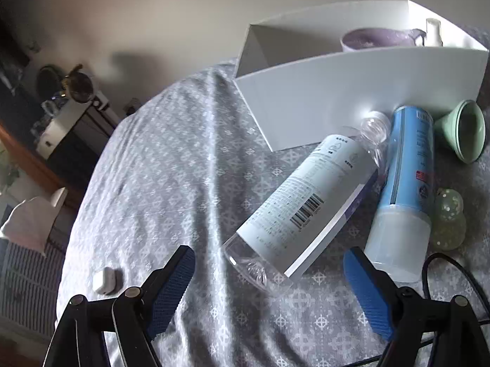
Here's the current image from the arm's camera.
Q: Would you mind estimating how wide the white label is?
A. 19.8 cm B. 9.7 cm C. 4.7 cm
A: C. 4.7 cm
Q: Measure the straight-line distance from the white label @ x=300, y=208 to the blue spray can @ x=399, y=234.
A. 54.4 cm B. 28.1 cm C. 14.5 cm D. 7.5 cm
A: D. 7.5 cm
